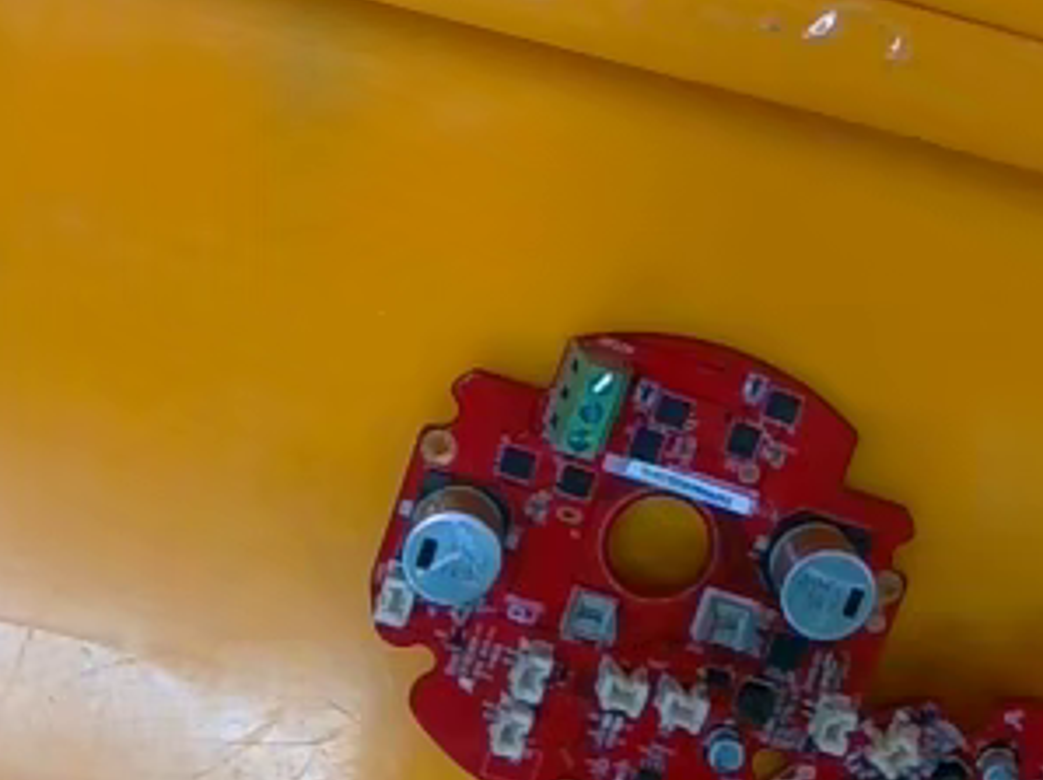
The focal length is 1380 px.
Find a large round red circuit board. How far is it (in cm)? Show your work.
Location: (565, 680)
Edges: (400, 498), (874, 660)
Size in the image = sqrt((874 - 400)^2 + (660 - 498)^2) = 501 px
Actual size: about 9.1 cm
Depth = focal length * actual size / size in the image = 1380 * 9.1 / 501 = 25.1 cm
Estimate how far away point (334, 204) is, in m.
0.232
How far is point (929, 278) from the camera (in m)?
0.239
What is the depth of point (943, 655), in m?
0.261
